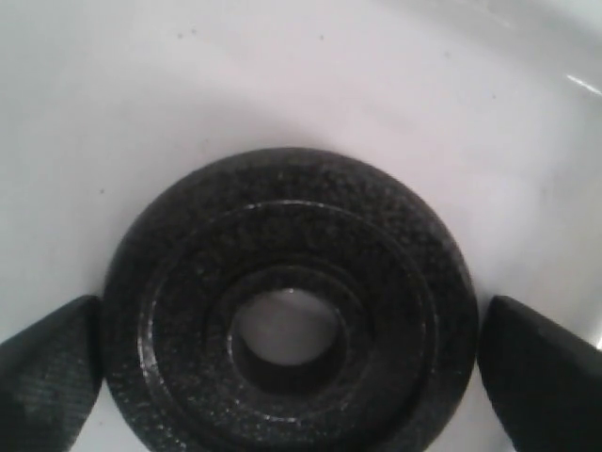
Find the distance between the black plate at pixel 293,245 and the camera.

4.0 in

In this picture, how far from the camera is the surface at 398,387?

4.1 in

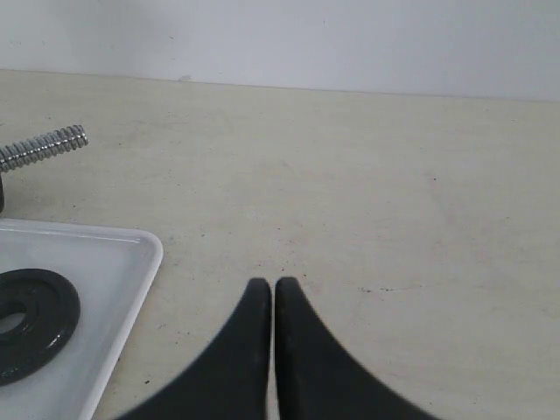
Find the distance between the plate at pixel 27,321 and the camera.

11.7 in

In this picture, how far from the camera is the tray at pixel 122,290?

13.5 in

